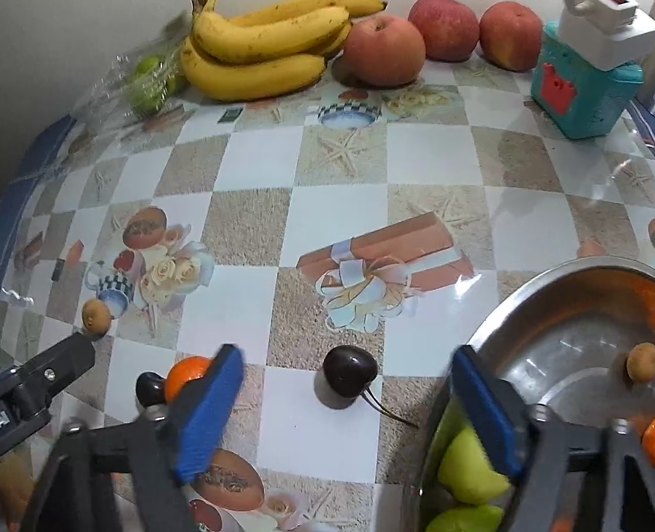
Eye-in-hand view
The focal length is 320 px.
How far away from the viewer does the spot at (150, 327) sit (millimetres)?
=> 197
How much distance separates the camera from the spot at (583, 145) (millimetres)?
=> 191
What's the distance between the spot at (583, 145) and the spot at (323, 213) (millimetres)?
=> 232
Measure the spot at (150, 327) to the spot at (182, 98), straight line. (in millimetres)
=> 271
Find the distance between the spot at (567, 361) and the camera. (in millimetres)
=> 138
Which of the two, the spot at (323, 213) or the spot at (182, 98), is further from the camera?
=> spot at (182, 98)
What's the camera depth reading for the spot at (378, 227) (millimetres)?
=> 193
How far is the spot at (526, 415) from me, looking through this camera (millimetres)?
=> 66
